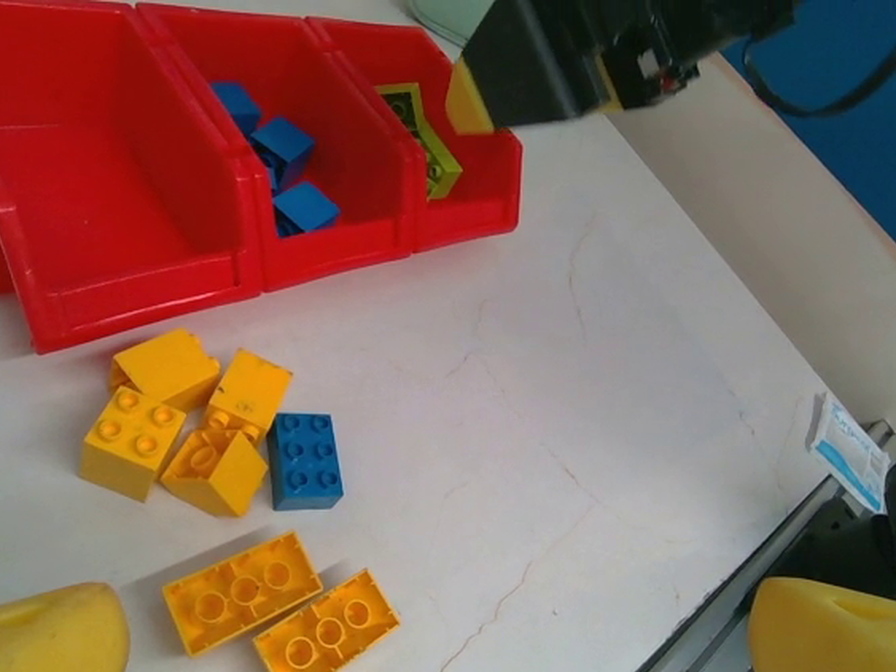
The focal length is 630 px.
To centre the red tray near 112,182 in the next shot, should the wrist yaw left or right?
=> Left.
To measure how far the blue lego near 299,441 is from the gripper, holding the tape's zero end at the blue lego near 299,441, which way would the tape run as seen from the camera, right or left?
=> Right.
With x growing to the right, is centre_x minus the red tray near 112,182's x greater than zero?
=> Yes.
